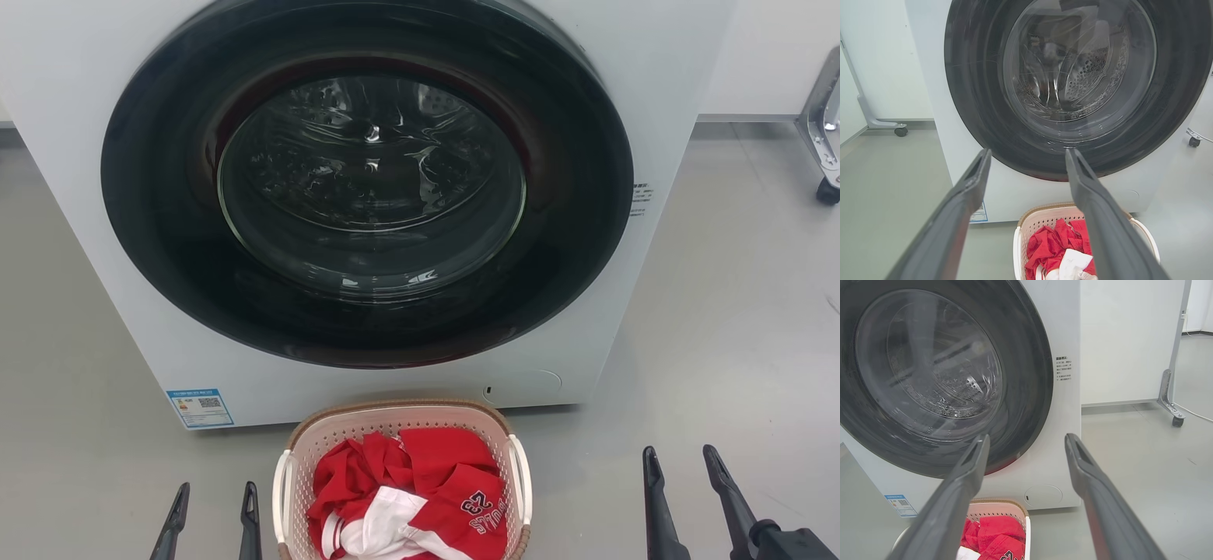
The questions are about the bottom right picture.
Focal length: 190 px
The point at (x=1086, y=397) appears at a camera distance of 41.7 inches.
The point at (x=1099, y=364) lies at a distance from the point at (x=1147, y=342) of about 9.3 inches.
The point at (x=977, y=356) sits 15.8 inches from the camera.
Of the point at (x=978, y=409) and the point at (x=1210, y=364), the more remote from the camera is the point at (x=1210, y=364).
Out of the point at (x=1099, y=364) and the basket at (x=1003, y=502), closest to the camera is the basket at (x=1003, y=502).
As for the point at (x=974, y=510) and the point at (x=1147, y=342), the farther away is the point at (x=1147, y=342).
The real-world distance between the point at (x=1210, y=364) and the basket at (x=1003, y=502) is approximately 83.1 inches.
